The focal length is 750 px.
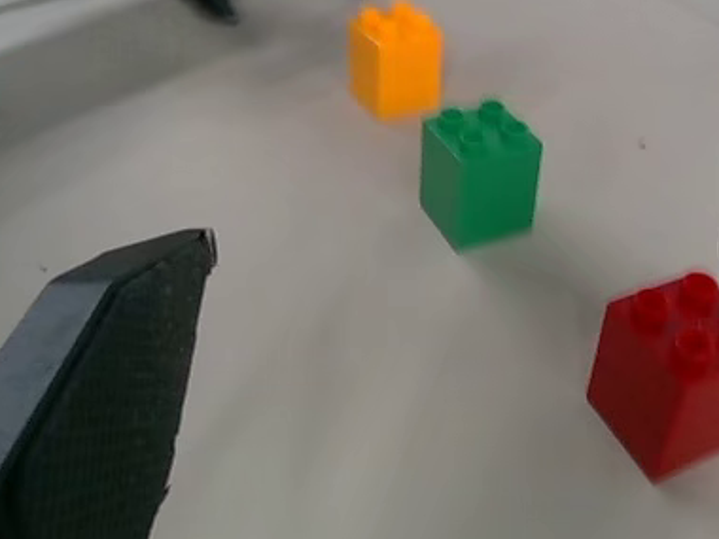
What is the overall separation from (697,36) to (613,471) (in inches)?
11.24

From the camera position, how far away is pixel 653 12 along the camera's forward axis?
0.408m

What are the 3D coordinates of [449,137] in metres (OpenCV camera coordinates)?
(0.030, -0.044, 0.243)

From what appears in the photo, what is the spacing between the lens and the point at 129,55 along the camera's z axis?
1.246ft

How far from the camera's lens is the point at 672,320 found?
0.177 metres

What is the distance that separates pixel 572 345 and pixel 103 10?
0.336m

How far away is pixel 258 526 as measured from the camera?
19.1 cm

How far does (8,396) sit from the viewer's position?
0.216 feet

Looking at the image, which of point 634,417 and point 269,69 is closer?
point 634,417

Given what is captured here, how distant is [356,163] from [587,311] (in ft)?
0.384

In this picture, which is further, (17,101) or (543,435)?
(17,101)

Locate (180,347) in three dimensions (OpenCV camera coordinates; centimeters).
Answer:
(-2.2, 0.9, 9.5)

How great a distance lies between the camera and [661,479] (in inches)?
7.35

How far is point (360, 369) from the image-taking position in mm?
224

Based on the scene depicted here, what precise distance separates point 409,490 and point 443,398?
30 mm

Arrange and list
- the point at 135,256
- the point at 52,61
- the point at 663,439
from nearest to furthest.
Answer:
1. the point at 135,256
2. the point at 663,439
3. the point at 52,61

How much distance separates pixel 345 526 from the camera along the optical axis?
18.8 cm

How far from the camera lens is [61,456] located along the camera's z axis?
0.217 feet

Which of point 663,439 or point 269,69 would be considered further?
point 269,69

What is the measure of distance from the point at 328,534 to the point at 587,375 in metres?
0.085

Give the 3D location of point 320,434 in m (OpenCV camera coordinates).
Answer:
(-0.010, 0.044, 0.208)

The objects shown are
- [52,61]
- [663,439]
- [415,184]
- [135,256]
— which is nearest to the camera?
[135,256]
